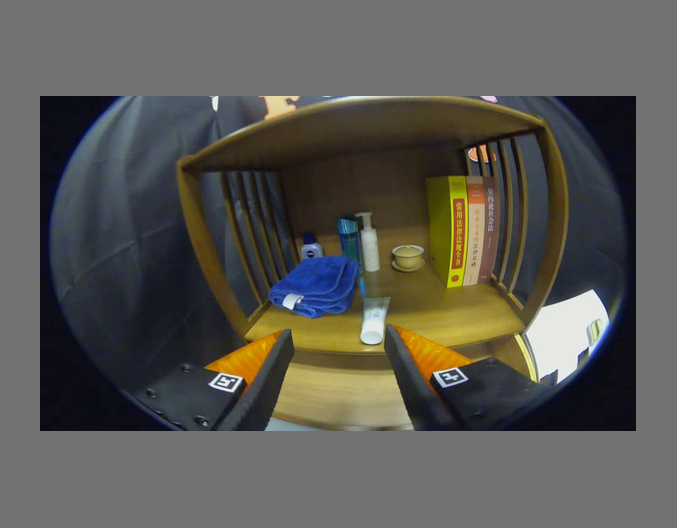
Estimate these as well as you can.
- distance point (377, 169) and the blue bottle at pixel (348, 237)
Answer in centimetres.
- 25.2 cm
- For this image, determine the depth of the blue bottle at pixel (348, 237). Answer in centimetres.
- 54.0 cm
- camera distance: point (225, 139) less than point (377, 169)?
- Yes
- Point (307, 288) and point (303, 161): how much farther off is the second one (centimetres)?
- 7.6 cm
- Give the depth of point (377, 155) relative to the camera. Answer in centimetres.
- 49.3 cm
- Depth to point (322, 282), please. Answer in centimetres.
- 43.2 cm
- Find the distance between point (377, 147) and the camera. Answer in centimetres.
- 43.6 cm
